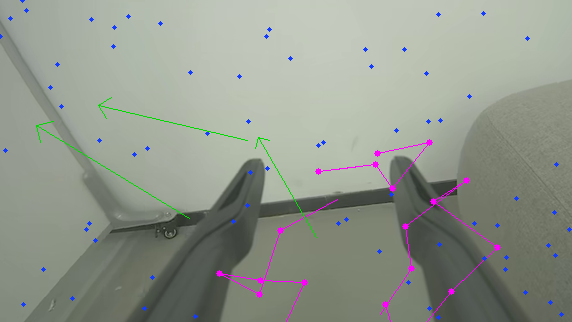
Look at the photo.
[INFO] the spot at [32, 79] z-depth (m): 0.844
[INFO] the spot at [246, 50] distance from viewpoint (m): 0.702
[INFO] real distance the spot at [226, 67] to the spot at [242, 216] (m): 0.694
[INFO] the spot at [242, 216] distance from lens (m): 0.089
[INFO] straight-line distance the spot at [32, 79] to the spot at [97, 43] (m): 0.235
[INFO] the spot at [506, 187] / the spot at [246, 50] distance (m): 0.560
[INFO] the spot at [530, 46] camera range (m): 0.575
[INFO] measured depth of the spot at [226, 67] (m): 0.733
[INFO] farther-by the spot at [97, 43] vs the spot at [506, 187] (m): 0.402
